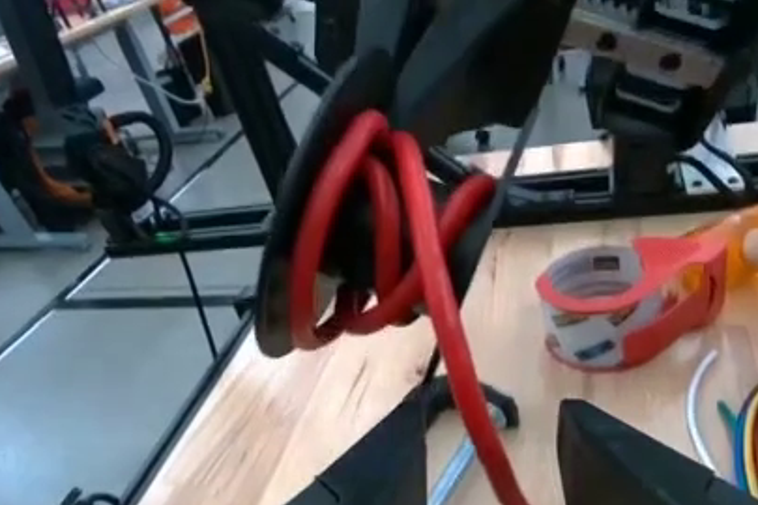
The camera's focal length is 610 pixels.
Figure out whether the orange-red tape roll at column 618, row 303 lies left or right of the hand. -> Right.
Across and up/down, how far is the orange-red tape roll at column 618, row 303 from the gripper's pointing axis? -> 11.3cm right, 7.0cm down.
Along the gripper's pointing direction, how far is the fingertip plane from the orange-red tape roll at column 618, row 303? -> 28.6cm.
